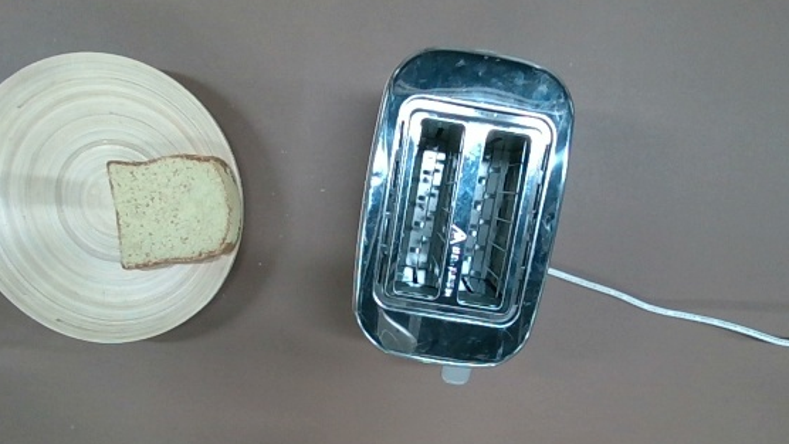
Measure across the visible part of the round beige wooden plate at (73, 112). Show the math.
Actual span ≈ 30.1 cm
Opposite edges: (88, 340), (106, 54)
Apparent span = √((106 − 88)² + (340 − 54)²) = 287 px
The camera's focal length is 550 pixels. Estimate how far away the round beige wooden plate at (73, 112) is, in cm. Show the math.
Depth = focal length × actual span ÷ apparent span = 550 × 30.1 ÷ 287 = 57.7 cm
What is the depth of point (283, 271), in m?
0.625
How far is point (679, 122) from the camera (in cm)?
59.3
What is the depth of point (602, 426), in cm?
65.1
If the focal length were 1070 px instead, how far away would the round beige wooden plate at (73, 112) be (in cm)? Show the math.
Depth = focal length × actual span ÷ apparent span = 1070 × 30.1 ÷ 287 = 112.2 cm
